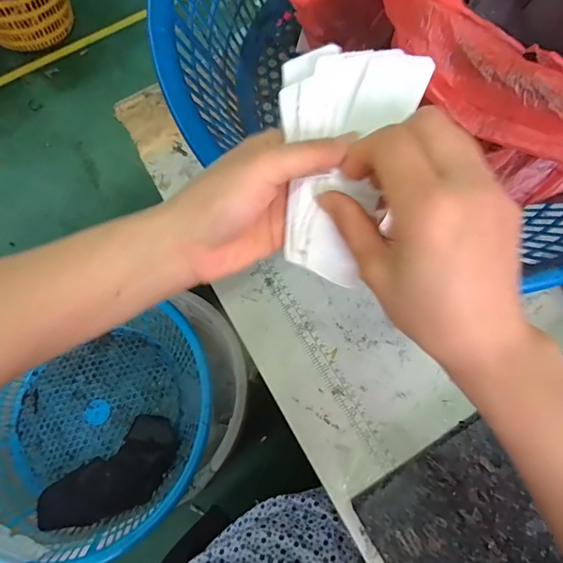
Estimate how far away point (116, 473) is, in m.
0.778
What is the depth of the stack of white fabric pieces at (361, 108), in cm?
24.6
